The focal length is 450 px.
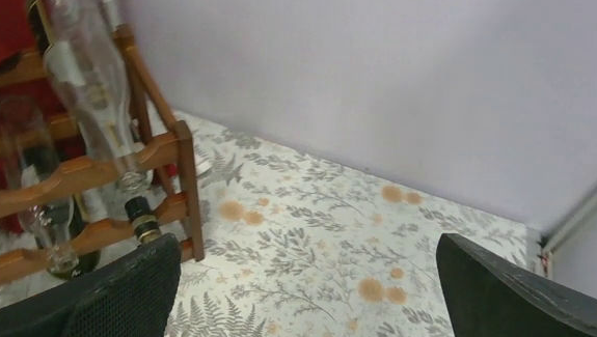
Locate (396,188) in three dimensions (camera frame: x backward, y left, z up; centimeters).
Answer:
(-83.2, -18.2, -3.7)

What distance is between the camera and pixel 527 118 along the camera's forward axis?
667mm

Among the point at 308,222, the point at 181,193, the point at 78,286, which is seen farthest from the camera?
the point at 308,222

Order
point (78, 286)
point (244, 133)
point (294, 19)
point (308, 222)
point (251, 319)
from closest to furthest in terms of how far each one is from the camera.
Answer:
1. point (78, 286)
2. point (251, 319)
3. point (294, 19)
4. point (308, 222)
5. point (244, 133)

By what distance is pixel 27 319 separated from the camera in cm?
7.8

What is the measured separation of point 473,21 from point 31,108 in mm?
610

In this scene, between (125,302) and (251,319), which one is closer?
(125,302)

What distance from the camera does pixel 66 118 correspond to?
25.48 inches

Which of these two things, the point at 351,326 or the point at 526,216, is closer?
the point at 351,326

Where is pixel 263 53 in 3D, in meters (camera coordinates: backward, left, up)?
(-0.745, 0.057, 0.188)

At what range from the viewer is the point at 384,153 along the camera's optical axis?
32.01 inches

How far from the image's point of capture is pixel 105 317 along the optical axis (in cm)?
9.5

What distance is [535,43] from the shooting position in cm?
58.8

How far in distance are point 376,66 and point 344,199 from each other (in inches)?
9.48

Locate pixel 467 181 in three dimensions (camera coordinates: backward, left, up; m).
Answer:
(-0.793, -0.303, -0.024)

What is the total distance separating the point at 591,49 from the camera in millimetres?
568

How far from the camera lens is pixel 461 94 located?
0.678m

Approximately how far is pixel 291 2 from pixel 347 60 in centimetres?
12.0

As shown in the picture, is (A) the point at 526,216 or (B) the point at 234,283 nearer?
(B) the point at 234,283

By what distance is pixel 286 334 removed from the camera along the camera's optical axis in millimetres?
626

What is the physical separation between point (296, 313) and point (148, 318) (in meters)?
0.558

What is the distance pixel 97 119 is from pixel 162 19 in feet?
1.115

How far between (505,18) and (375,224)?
37.5 centimetres
